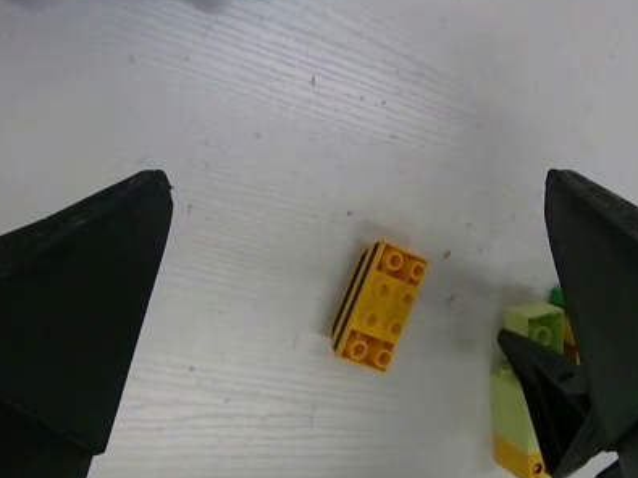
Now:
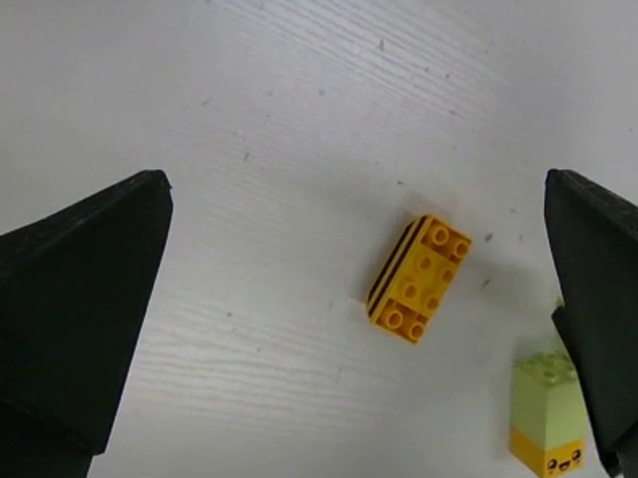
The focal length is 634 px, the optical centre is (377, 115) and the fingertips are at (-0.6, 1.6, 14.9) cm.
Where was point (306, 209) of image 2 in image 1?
[256, 252]
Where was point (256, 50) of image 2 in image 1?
[185, 102]
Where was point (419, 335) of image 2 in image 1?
[386, 362]
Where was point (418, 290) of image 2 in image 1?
[379, 318]
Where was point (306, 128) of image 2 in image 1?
[246, 172]
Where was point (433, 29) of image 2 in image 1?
[364, 59]
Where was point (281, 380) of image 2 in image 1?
[254, 427]
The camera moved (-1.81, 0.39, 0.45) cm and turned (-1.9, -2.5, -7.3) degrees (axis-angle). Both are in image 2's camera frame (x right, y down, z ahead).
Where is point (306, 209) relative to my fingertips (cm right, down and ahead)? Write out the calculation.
In image 1: (256, 252)
Lens distortion: small
Without the rotation = (256, 252) rotated by (1.9, 2.5, 7.3) degrees = (270, 215)
Disparity in x = 270 - 306 = -36 px
Pixels from centre = 270 - 377 = -107 px
Depth = (focal length · move right - pixels from centre · move ahead) / disparity = (634 · (-1.81) - (-107) · 0.45) / (-36) = (-1147.54 - (-48.15)) / (-36) = -1099.39 / (-36) = 30.5 cm
Right of the camera = (x - centre x) · depth / focal length = (306 - 377) · 30.5 / 634 = -3.4 cm
Down from the camera = (y - centre y) · depth / focal length = (209 - 115) · 30.5 / 634 = 4.5 cm
Offset = (right, down, depth) - fingertips = (-3.4, 4.5, 30.5) - (-0.6, 1.6, 14.9) = (-2.8, 2.9, 15.6) cm
Between the fingers? no
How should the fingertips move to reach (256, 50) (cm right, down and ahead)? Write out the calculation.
In image 1: (185, 102)
Lens distortion: small
Without the rotation = (185, 102) rotated by (1.9, 2.5, 7.3) degrees = (219, 59)
Disparity in x = 219 - 256 = -37 px
Pixels from centre = 219 - 377 = -158 px
Depth = (focal length · move right - pixels from centre · move ahead) / disparity = (634 · (-1.81) - (-158) · 0.45) / (-37) = (-1147.54 - (-71.1)) / (-37) = -1076.44 / (-37) = 29.1 cm
Right of the camera = (x - centre x) · depth / focal length = (256 - 377) · 29.1 / 634 = -5.6 cm
Down from the camera = (y - centre y) · depth / focal length = (50 - 115) · 29.1 / 634 = -3.0 cm
Offset = (right, down, depth) - fingertips = (-5.6, -3.0, 29.1) - (-0.6, 1.6, 14.9) = (-5.0, -4.6, 14.2) cm
Between the fingers? no
